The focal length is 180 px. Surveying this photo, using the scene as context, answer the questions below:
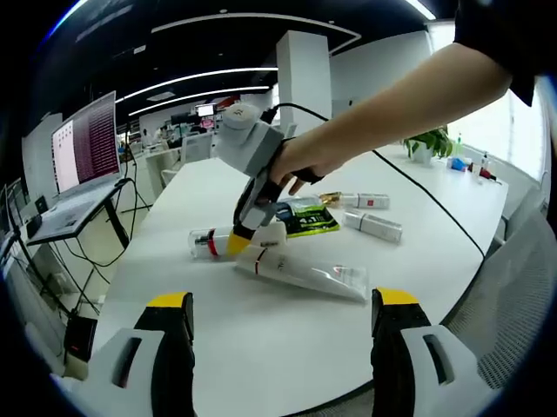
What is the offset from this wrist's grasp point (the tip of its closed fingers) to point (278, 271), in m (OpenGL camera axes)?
(-0.003, -0.034, -0.110)

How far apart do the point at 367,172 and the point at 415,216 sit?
34.1cm

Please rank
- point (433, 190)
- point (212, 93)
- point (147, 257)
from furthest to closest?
point (212, 93) > point (433, 190) > point (147, 257)

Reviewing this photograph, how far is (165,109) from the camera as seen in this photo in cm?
458.6

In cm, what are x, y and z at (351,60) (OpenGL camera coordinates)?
(143.8, 307.1, -269.7)

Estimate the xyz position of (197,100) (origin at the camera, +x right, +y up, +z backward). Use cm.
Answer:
(-279.9, 358.9, -490.3)

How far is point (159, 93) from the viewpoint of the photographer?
12.656 feet

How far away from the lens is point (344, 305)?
199mm

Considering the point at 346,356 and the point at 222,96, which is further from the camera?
the point at 222,96

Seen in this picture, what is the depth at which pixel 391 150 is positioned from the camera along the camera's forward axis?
113.6 cm

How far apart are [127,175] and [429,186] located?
3.104 metres

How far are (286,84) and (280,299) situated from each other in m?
3.435

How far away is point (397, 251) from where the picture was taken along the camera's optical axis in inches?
10.69

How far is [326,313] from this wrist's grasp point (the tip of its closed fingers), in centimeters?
11.8

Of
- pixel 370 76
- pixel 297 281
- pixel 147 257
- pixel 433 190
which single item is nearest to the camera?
pixel 297 281

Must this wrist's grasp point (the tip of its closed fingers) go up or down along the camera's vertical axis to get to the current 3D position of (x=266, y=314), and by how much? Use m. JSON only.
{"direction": "down", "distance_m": 0.080}

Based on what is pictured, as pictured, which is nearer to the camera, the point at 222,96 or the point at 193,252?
the point at 193,252

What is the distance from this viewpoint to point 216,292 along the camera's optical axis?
0.228m

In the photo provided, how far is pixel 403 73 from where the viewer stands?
1782mm

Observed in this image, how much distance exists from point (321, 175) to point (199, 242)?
0.222m

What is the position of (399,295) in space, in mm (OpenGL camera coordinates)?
(69, -51, -82)

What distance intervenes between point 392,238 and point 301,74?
127.86 inches

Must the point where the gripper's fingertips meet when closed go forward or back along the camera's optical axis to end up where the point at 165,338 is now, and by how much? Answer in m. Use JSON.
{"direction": "back", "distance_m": 0.073}

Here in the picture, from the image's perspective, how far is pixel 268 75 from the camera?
4984mm

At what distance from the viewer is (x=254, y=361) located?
5.55 inches

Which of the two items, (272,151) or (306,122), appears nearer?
(272,151)

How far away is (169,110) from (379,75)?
6.059m
